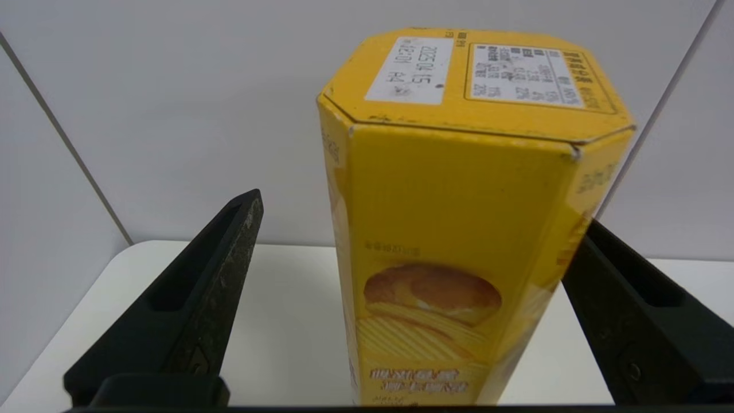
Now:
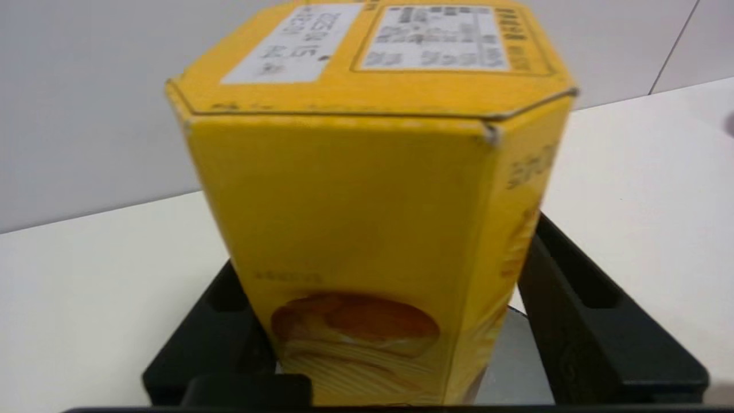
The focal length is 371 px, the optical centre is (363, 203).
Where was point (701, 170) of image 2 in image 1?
out of view
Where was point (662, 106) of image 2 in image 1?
out of view
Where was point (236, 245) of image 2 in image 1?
on the gripper
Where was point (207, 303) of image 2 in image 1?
on the gripper
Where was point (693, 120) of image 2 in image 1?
out of view
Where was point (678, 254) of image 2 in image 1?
out of view
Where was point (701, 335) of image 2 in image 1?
out of view
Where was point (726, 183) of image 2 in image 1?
out of view
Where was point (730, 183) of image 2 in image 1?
out of view
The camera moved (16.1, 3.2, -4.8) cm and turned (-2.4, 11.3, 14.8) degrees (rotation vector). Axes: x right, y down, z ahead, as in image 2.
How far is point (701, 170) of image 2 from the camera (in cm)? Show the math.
In image 1: out of view, so can't triangulate
Depth by eye ≈ 35.8 cm
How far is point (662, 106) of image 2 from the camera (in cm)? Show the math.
In image 1: out of view, so can't triangulate
Depth by eye ≈ 44.2 cm
